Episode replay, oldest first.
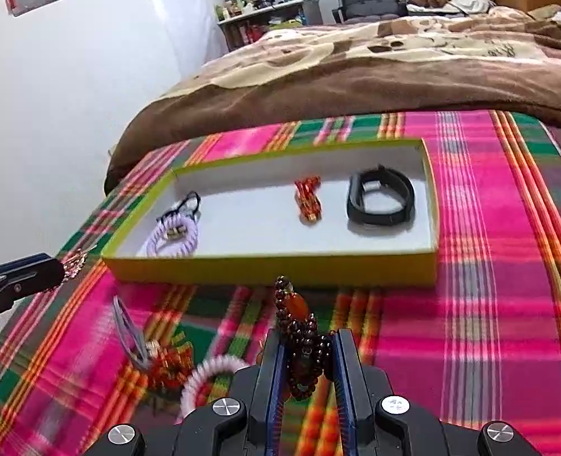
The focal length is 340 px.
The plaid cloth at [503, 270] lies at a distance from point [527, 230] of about 0.05 meters.
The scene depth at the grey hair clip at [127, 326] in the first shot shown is 0.21 meters.
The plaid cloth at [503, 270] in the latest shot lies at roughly 0.19 meters from the camera.
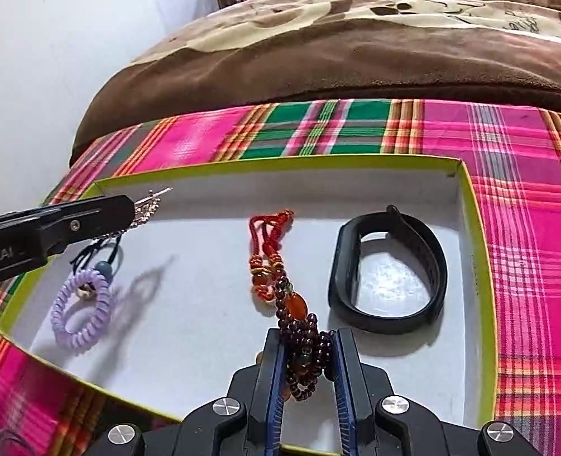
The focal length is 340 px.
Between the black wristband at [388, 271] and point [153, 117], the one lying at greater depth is point [153, 117].
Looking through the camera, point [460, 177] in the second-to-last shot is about 0.28 meters away.
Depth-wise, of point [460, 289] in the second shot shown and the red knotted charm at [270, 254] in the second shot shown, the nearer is point [460, 289] in the second shot shown.
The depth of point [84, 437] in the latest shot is 0.14 meters.
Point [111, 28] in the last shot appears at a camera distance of 1.46 meters.
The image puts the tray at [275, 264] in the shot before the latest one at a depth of 0.22 meters.
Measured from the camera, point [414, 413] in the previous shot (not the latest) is 0.07 meters away.
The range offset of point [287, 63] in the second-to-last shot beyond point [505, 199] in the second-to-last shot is 0.75 meters.
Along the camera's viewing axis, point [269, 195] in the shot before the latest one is 0.34 meters out.
